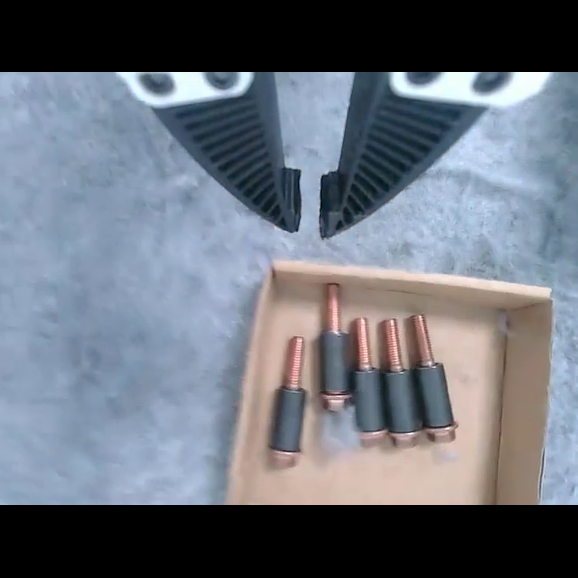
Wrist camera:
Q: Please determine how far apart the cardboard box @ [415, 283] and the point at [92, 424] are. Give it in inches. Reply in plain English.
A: The actual distance between the cardboard box @ [415, 283] and the point at [92, 424] is close to 8.7 inches.
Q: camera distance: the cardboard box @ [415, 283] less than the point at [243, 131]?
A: No
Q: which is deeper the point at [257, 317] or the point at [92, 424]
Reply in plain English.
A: Seen from the camera, of the point at [257, 317] and the point at [92, 424] the further one is the point at [92, 424].
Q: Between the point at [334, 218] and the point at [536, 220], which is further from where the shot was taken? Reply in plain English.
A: In terms of distance to the camera, between the point at [536, 220] and the point at [334, 218] the larger belongs to the point at [536, 220].
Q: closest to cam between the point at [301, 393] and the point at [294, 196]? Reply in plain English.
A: In the depth comparison of the point at [301, 393] and the point at [294, 196], the closer one is the point at [294, 196].
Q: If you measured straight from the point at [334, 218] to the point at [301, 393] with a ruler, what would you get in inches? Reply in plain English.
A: A straight line from the point at [334, 218] to the point at [301, 393] would be 6.1 inches long.
